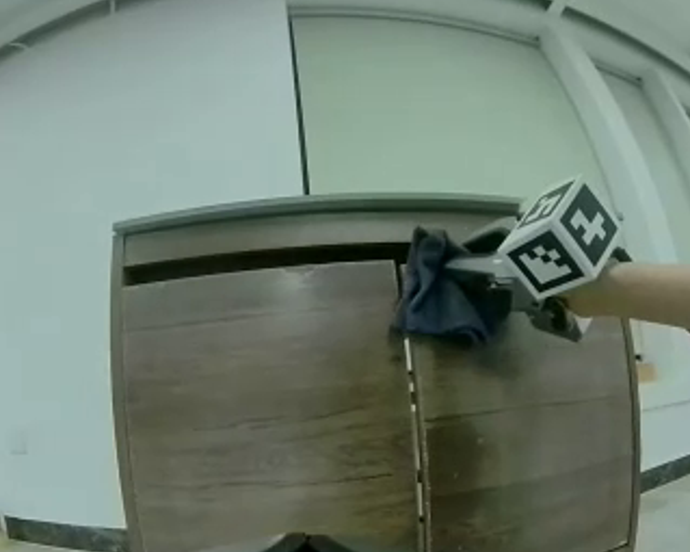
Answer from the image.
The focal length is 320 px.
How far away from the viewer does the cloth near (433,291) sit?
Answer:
approximately 40 cm
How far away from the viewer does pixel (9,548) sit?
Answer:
approximately 47 cm
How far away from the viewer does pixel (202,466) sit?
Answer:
approximately 31 cm
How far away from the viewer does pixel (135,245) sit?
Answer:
approximately 40 cm
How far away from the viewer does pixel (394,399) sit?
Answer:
approximately 37 cm
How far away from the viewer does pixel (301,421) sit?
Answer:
approximately 35 cm
